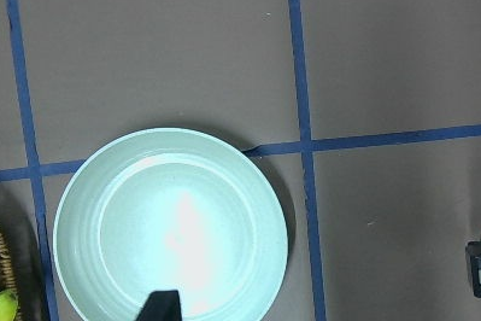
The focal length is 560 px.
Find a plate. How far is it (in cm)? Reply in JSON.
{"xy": [168, 209], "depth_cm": 49.0}
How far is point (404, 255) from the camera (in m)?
0.501
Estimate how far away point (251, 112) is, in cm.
48.7
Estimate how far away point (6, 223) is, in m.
0.495
